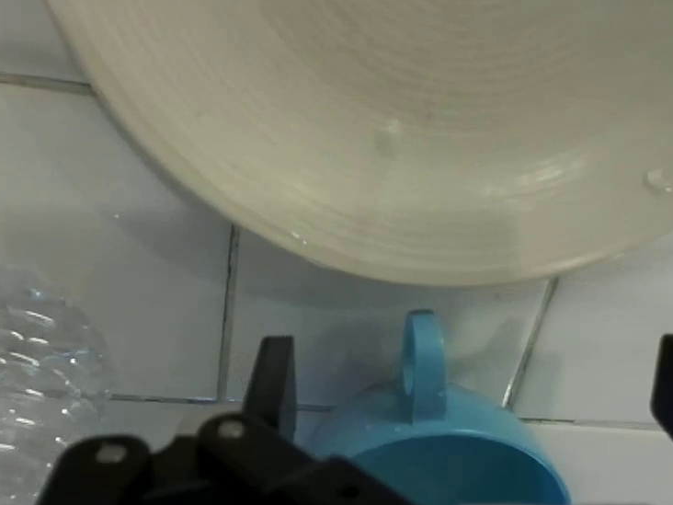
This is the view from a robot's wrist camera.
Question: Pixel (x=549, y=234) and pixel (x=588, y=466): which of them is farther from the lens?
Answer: pixel (x=588, y=466)

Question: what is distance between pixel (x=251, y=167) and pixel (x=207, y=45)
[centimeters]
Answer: 3.3

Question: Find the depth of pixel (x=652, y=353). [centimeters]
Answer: 25.3

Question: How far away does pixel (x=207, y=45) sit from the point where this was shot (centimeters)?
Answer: 17.5

